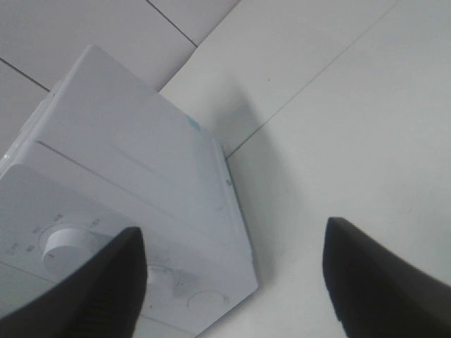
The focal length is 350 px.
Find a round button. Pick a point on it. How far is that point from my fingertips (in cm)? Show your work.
Where the fingertips would meet: at (226, 248), depth ≈ 12.0 cm
Round button: at (71, 246), depth ≈ 25.0 cm
Ahead = object depth − fingertip depth = 25.0 − 12.0 = 13.0 cm
Right of the fingertips ≈ -10.9 cm
Down from the fingertips ≈ 3.2 cm
Straight-line distance = √(ahead² + right² + down²) = √(13.0² + (-10.9)² + 3.2²) = 17.3 cm
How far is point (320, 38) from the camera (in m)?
0.547
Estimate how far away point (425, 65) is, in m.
0.385
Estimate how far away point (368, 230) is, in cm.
30.8
